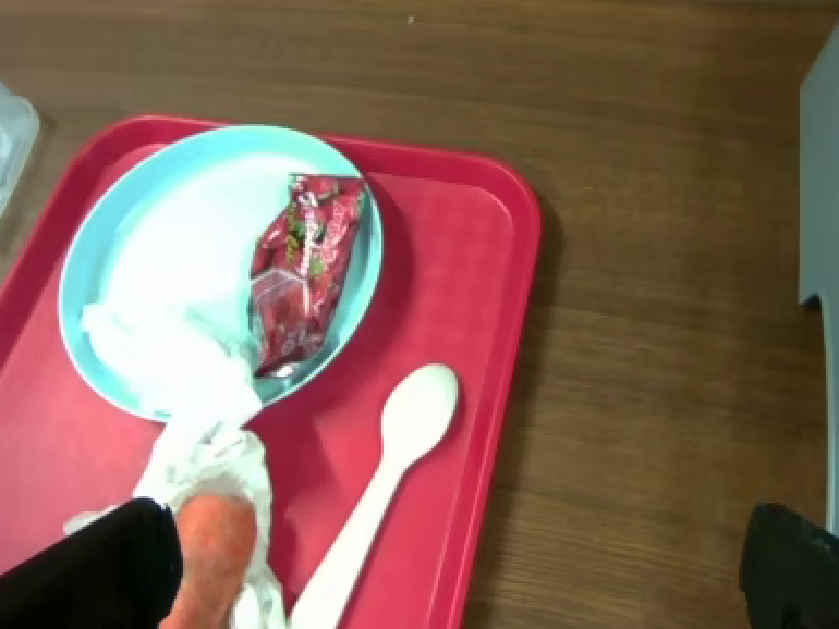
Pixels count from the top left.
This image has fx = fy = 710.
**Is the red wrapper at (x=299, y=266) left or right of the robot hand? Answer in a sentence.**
To line up with the red wrapper at (x=299, y=266), the gripper must shift left.

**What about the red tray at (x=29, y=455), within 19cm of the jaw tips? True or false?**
False

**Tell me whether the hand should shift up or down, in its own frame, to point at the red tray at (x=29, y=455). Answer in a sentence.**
To aim directly at the red tray at (x=29, y=455), the end effector must shift, in its own frame, down.

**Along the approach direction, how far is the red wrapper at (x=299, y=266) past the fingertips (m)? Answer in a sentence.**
Moving straight along its axis, the tool tip reaches the level of the red wrapper at (x=299, y=266) after 0.278m.

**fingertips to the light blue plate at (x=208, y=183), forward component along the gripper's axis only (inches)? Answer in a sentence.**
The along-axis distance from the fingertips to the light blue plate at (x=208, y=183) works out to 13.6in.

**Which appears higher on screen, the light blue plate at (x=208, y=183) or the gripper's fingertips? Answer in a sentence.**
The light blue plate at (x=208, y=183) is higher in the photo.

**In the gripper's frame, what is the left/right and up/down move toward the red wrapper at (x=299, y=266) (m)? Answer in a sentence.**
To line the gripper up with the red wrapper at (x=299, y=266) in its own frame, it should move 0.085m left and 0.083m down.

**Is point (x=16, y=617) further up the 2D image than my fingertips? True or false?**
False.

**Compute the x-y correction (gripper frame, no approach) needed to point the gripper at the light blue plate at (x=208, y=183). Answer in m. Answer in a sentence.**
The alignment correction needed for the light blue plate at (x=208, y=183) in the gripper frame is 0.153m left and 0.057m down.

